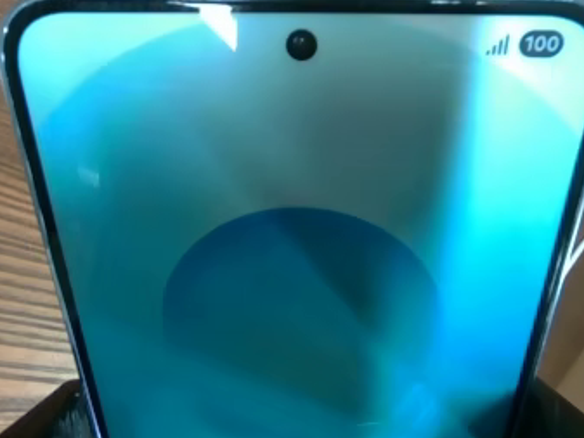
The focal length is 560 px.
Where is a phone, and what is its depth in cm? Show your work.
Location: (307, 149)
Opposite edges: (49, 255), (562, 255)
Apparent size = 562 - 49 = 513 px
Actual size ≈ 7.0 cm
Distance from the camera = focal length × actual size / apparent size = 560 × 7.0 / 513 = 7.6 cm
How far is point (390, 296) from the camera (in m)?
0.080
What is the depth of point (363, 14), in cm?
6.4
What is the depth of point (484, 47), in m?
0.064
